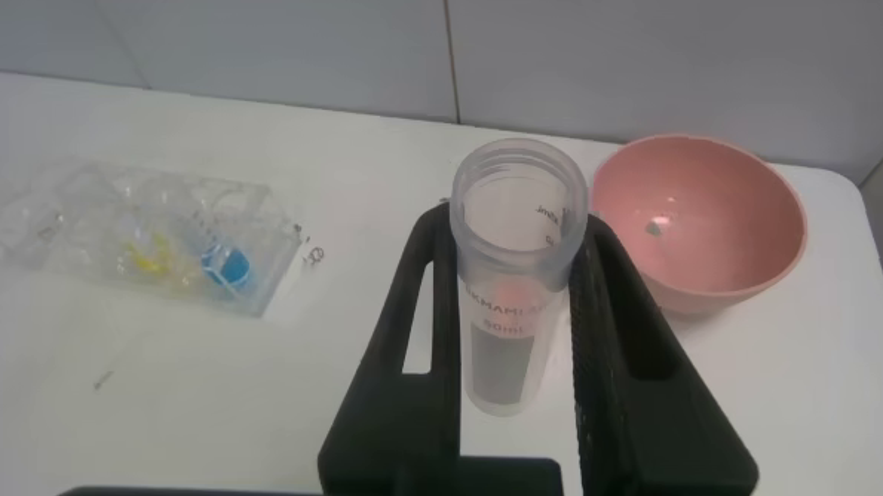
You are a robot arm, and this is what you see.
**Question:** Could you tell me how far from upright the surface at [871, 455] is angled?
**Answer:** 90 degrees

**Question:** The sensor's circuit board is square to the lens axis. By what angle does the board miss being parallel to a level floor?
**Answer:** 37 degrees

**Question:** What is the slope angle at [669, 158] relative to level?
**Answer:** 72 degrees

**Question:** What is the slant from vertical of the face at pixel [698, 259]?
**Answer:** 81 degrees

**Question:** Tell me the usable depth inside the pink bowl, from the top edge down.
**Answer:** 68 mm

